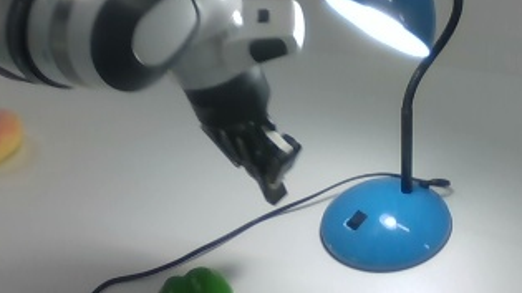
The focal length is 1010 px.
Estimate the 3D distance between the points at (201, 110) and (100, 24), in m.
0.185
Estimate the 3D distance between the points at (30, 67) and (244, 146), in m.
0.225
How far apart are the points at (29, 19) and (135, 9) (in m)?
0.093
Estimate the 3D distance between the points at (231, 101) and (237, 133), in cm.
6.4
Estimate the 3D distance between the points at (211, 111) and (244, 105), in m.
0.030
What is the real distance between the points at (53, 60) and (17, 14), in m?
0.051
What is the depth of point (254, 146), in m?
0.945
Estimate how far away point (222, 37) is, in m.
0.856
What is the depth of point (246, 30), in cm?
86.2
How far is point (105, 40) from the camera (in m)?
0.751
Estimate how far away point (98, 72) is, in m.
0.759
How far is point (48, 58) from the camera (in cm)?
78.3
